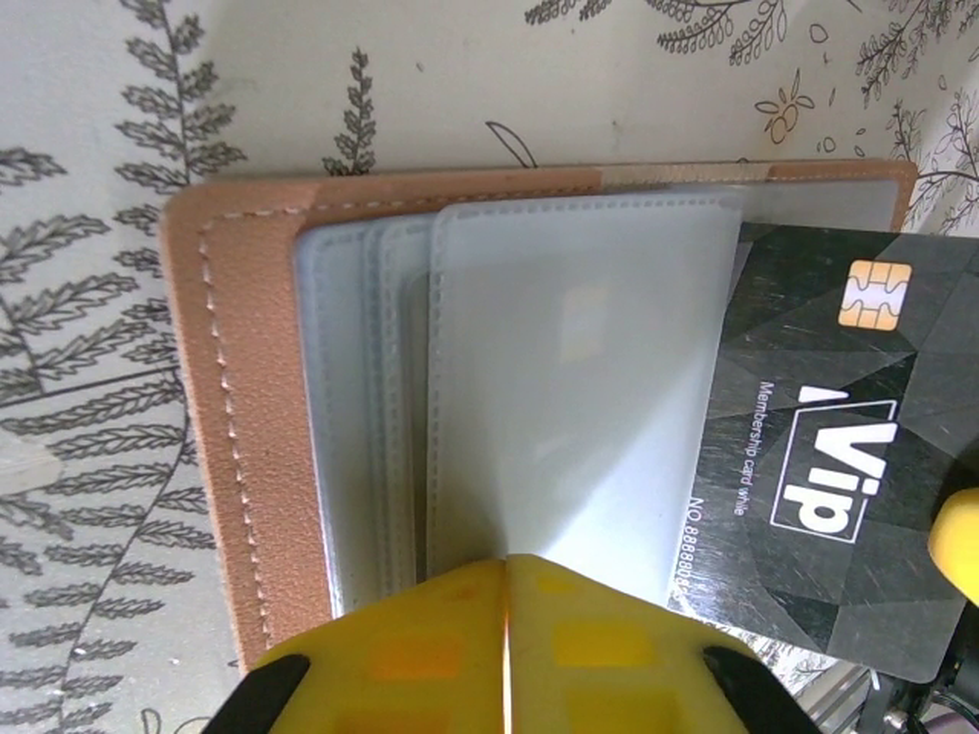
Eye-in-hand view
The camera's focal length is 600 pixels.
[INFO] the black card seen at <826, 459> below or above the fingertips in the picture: Above.
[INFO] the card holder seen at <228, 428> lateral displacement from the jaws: Left 33 millimeters.
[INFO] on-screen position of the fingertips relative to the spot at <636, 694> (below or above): Above.
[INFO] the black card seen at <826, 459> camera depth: 106 millimeters.
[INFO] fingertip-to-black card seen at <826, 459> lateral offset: Right 58 millimeters.
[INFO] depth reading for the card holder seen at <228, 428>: 70 millimeters.
